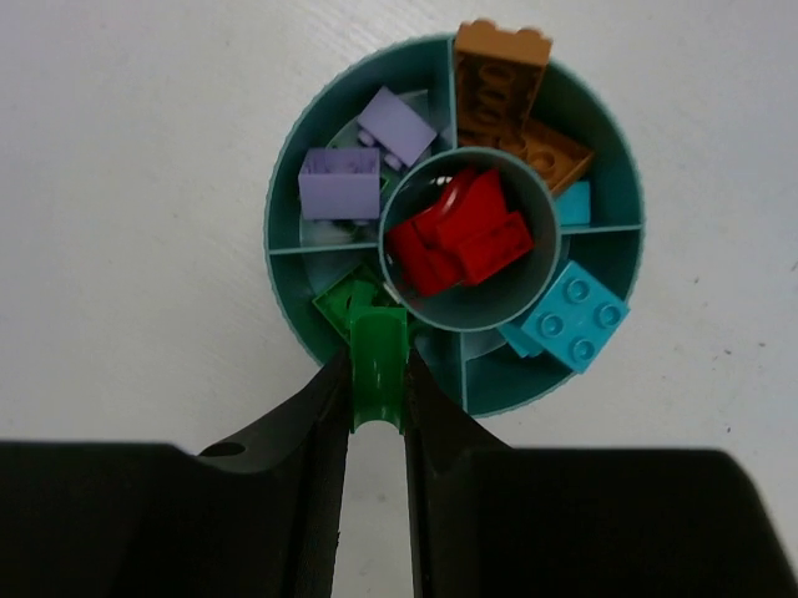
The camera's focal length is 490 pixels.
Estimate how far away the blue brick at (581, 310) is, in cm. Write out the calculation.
Physical size ~ 3.1 cm
Edges: (549, 351), (601, 286)
Size in the image = sqrt((601 - 549)**2 + (351 - 286)**2) = 83 px
Distance from the camera = focal length * physical size / size in the image = 490 * 3.1 / 83 = 18.3 cm
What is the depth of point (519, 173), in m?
0.169
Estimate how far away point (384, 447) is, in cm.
30.5
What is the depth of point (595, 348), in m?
0.180
